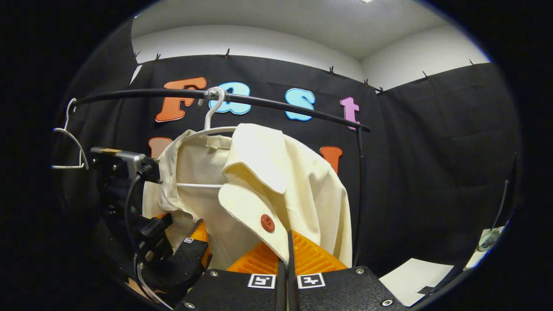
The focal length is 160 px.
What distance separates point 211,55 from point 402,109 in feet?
5.357

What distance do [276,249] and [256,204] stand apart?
4.7cm

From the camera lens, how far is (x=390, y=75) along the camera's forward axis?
1.461 meters

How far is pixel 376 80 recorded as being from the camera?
5.626 feet

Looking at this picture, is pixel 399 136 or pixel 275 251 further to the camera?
pixel 399 136

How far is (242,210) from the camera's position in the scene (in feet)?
0.356

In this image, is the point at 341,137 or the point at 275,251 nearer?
the point at 275,251

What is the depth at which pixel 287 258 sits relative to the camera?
0.087m

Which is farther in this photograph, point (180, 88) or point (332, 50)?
point (332, 50)

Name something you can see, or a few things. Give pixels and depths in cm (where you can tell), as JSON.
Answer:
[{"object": "spare hanger", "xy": [67, 146]}, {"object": "cream jacket", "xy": [263, 190], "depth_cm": 15.3}, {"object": "red button", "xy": [267, 222], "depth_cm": 11.2}, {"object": "black rail", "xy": [282, 107], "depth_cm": 33.6}]

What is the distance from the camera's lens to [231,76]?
2.823 ft

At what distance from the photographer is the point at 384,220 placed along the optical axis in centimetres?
98.1

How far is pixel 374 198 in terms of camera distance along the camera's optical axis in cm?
99.9

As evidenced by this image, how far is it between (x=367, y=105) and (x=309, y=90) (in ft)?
1.936

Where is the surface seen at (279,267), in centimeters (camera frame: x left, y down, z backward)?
(-0.1, 7.9, -7.5)

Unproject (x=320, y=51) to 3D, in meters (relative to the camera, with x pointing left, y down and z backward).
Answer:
(-0.592, -1.671, -1.733)

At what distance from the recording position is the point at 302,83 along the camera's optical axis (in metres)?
0.991

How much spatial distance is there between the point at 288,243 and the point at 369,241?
4.238 ft
